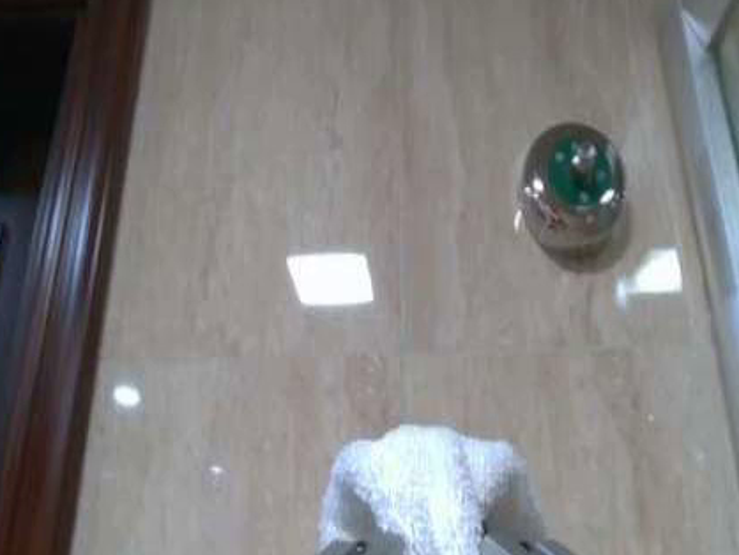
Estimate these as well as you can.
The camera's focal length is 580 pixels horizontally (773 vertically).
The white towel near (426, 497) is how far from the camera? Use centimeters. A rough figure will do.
17 centimeters
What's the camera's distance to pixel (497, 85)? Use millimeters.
547 millimeters
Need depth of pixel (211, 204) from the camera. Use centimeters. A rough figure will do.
52 centimeters
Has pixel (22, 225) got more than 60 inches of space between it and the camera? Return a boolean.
false
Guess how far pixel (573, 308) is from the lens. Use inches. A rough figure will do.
18 inches
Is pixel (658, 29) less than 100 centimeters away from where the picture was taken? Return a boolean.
true
